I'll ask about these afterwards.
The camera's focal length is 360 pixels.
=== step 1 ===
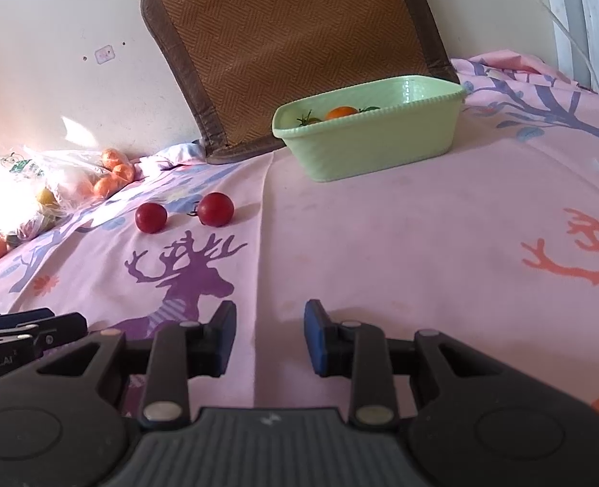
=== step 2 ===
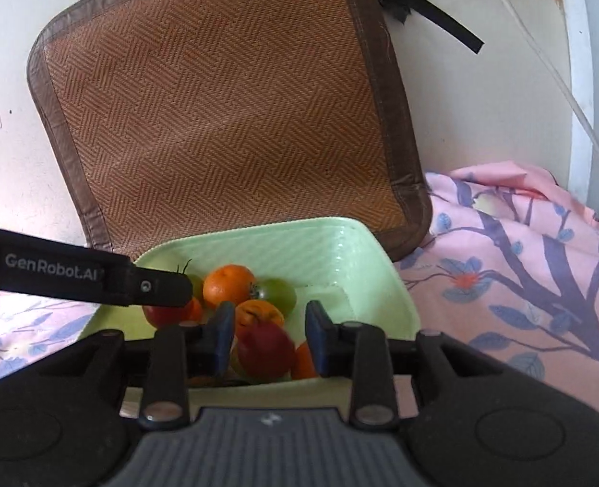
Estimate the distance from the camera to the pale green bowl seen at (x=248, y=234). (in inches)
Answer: 10.7 inches.
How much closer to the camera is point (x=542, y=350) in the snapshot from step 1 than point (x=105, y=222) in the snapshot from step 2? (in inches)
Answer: 9.8 inches.
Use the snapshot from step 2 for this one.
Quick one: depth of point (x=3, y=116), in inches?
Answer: 12.1 inches.
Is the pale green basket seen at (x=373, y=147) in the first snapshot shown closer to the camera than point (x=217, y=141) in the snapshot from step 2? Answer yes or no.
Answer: Yes.
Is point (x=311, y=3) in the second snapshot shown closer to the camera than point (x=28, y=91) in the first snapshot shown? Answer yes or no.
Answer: Yes.
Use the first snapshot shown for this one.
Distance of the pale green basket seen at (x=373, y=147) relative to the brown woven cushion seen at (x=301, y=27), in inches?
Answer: 10.6 inches.
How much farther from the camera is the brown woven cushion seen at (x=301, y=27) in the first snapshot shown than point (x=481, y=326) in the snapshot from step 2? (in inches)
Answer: 8.7 inches.
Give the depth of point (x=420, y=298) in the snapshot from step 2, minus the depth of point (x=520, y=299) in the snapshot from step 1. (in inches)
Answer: 4.1 inches.
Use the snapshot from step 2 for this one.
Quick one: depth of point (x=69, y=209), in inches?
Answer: 14.5 inches.
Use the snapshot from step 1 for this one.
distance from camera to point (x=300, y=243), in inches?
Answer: 8.8 inches.
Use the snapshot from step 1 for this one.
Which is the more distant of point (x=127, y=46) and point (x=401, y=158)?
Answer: Point (x=127, y=46).
